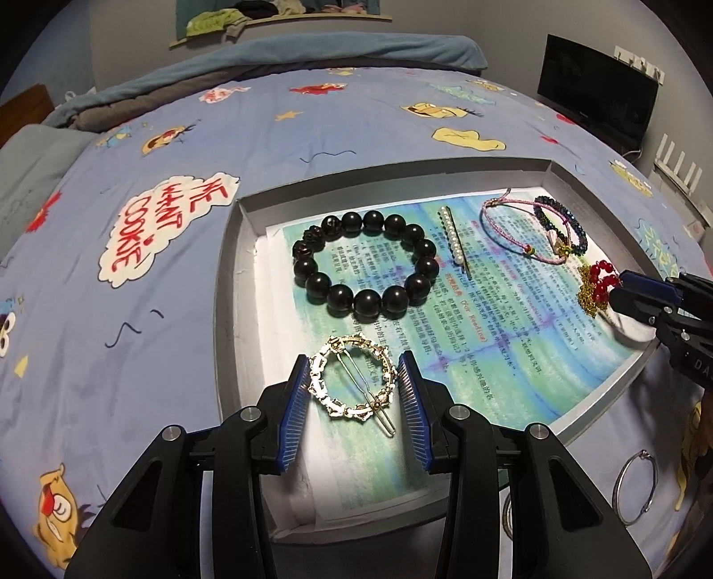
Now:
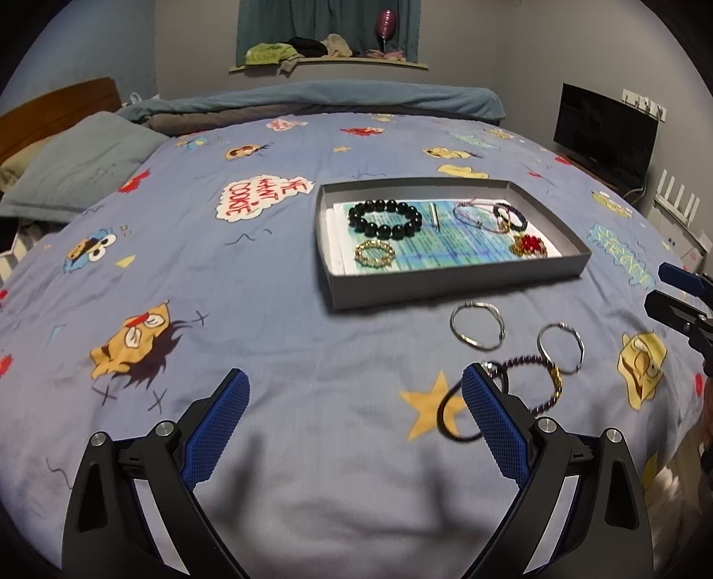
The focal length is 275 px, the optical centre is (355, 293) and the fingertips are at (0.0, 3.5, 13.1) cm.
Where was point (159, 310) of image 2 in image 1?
[60, 487]
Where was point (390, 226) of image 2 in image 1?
[378, 292]
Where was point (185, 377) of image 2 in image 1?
out of view
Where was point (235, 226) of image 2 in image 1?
[118, 297]
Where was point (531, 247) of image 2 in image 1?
[607, 290]
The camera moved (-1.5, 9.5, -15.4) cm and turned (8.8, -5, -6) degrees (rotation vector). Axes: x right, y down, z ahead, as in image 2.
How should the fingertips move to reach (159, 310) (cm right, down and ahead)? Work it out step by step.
In image 1: (60, 487)
Lens distortion: too large to triangulate
Estimated depth ≈ 20.8 cm
Right of the camera ≈ -18.3 cm
Down from the camera ≈ 1.6 cm
Offset = (right, down, depth) - fingertips = (-18.3, 1.6, 20.8) - (0.0, 3.5, 13.1) = (-18.3, -1.9, 7.7) cm
Between the fingers? no
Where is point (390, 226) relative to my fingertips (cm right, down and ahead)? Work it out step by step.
In image 1: (378, 292)
Lens distortion: small
With the camera's turn undone = (378, 292) rotated by (-8.8, 5, 6) degrees = (401, 338)
Parallax in y = 338 - 226 = 112 px
Pixels from centre = 338 - 293 = 45 px
Depth = (focal length * move down - pixels from centre * move ahead) / parallax = (275 * 9.5 - 45 * (-15.4)) / 112 = (2612.5 - (-693)) / 112 = 3305.5 / 112 = 29.5 cm
Right of the camera ≈ 3.8 cm
Down from the camera ≈ -7.4 cm
Offset = (right, down, depth) - fingertips = (3.8, -7.4, 29.5) - (0.0, 3.5, 13.1) = (3.8, -10.9, 16.4) cm
Between the fingers? no
